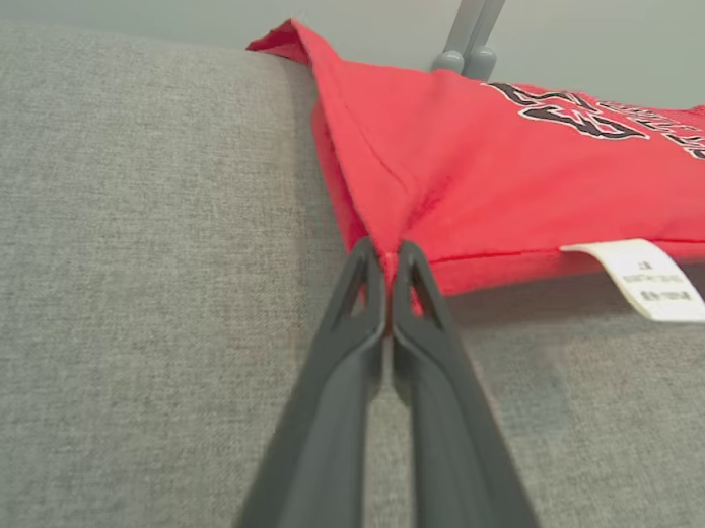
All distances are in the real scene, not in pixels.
est. distance the point at [386, 85] to the point at [294, 295] = 4.6 inches.
est. distance the point at [207, 309] to the point at [401, 445] = 2.6 inches.
est. distance the point at [271, 145] to the point at [159, 401] = 4.3 inches.
lens-to-point at [294, 295] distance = 6.0 inches.
the point at [386, 85] depth beyond the point at [223, 199] = 1.8 inches.
closest between the point at [271, 145] and the point at [159, 401] = The point at [159, 401].
